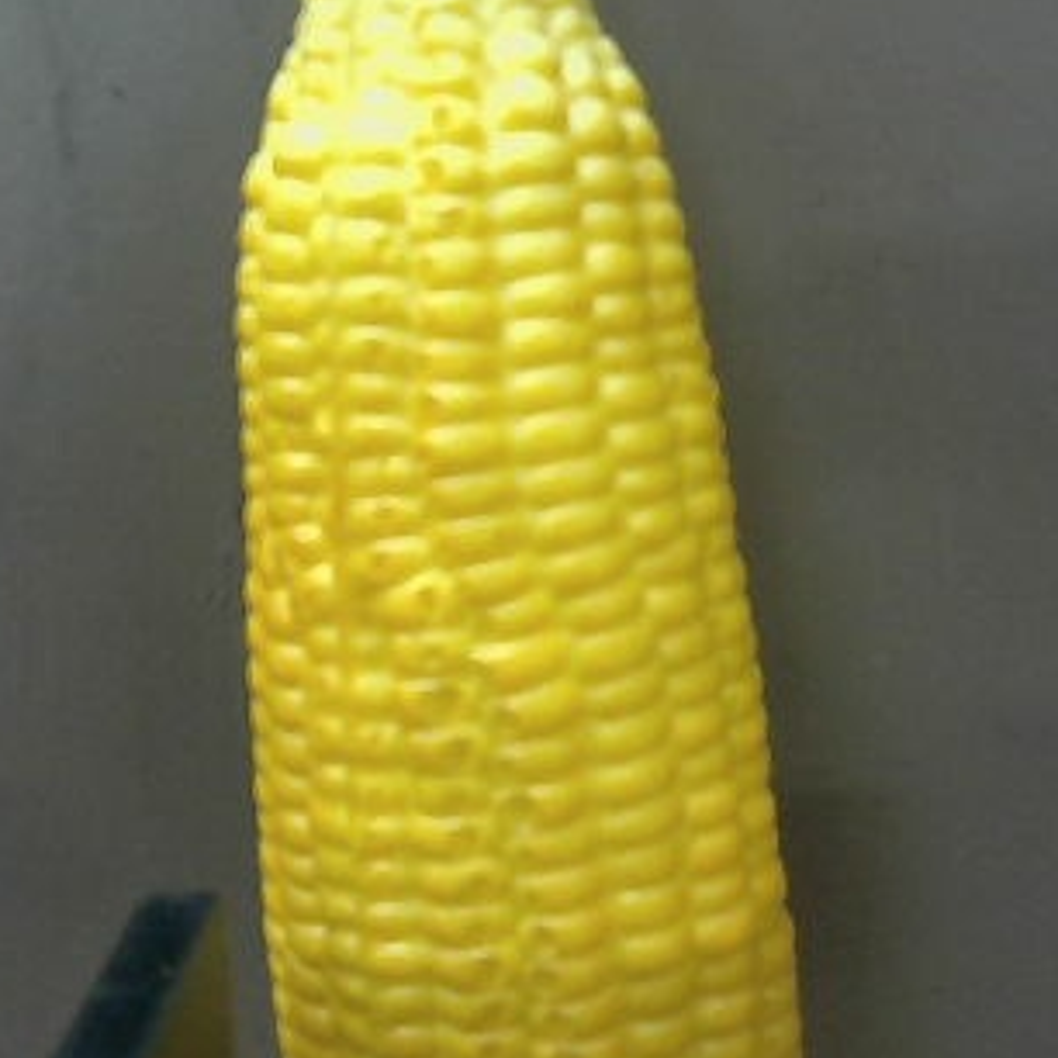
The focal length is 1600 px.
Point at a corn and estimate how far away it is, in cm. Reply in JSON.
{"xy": [503, 624], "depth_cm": 13.2}
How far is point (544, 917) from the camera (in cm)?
13.4
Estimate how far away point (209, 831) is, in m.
0.18
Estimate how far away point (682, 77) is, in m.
0.17
